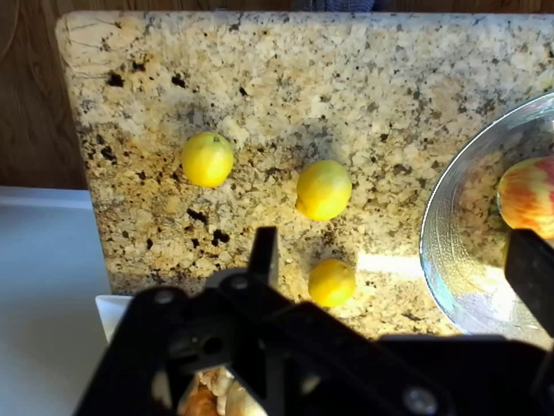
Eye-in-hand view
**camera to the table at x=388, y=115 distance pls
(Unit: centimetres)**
46.1 centimetres

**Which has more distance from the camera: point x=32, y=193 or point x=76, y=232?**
point x=32, y=193

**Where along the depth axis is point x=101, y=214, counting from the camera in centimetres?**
60.4 centimetres

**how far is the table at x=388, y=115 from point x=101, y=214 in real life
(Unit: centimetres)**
40.4 centimetres

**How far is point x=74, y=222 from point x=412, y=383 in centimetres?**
163.3 centimetres

